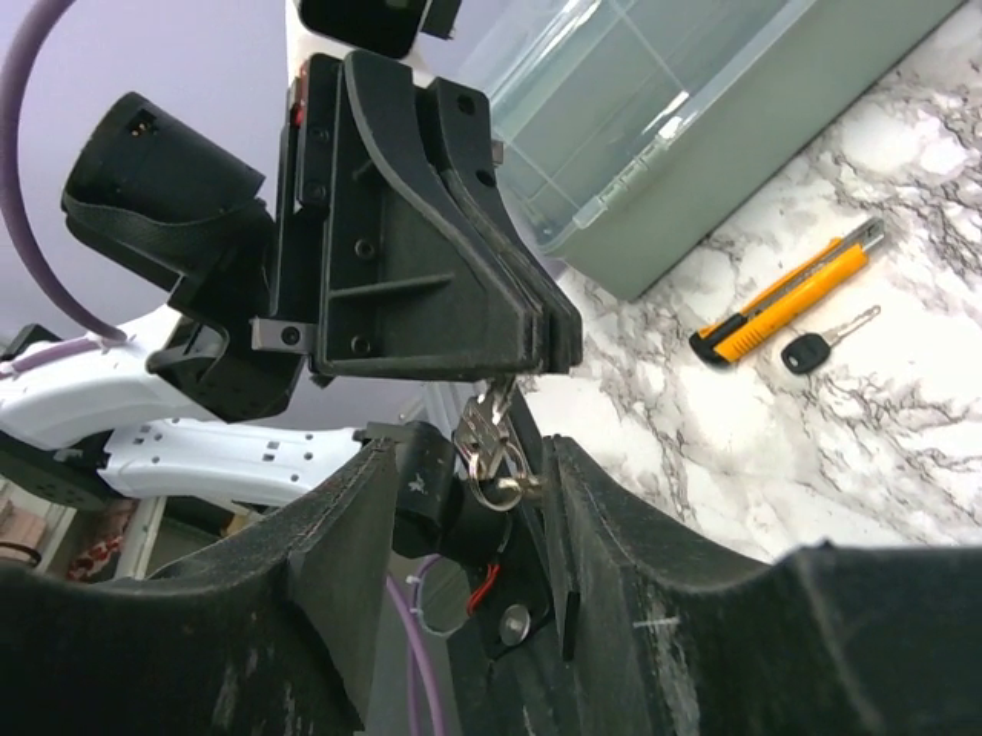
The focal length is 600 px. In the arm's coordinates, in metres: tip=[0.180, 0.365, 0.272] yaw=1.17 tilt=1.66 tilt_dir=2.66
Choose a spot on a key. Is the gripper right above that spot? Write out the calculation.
Key: pixel (809, 348)
Where the gripper would land: (868, 705)
Offset right in the image ≈ 0.056 m (as if seen from straight overhead; perspective puts the point's pixel left of the landing spot)
Offset up in the image ≈ 0.196 m
Image right, in the arm's axes = (cos(yaw), sin(yaw)) = (cos(1.17), sin(1.17)) = (0.390, 0.921)
Image up, in the arm's axes = (-sin(yaw), cos(yaw)) = (-0.921, 0.390)
Move = offset right × image right + offset up × image up = 0.056 × (0.390, 0.921) + 0.196 × (-0.921, 0.390) = (-0.159, 0.128) m
Target = tip + move = (0.180, 0.365) + (-0.159, 0.128) = (0.021, 0.493) m
Length of the move = √((-0.159)² + 0.128²) = 0.204 m
Lined up (within 0.02 m)? 0.204 ≥ 0.02, so no
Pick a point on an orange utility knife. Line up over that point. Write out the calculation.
Orange utility knife: pixel (721, 344)
Where the gripper would land: (868, 705)
Offset right in the image ≈ 0.009 m (as if seen from straight overhead; perspective puts the point's pixel left of the landing spot)
Offset up in the image ≈ 0.229 m
Image right, in the arm's axes = (cos(yaw), sin(yaw)) = (cos(1.17), sin(1.17)) = (0.390, 0.921)
Image up, in the arm's axes = (-sin(yaw), cos(yaw)) = (-0.921, 0.390)
Move = offset right × image right + offset up × image up = 0.009 × (0.390, 0.921) + 0.229 × (-0.921, 0.390) = (-0.207, 0.098) m
Target = tip + move = (0.180, 0.365) + (-0.207, 0.098) = (-0.027, 0.463) m
Length of the move = √((-0.207)² + 0.098²) = 0.229 m
Lined up already (within 0.02 m)? 0.229 ≥ 0.02, so no
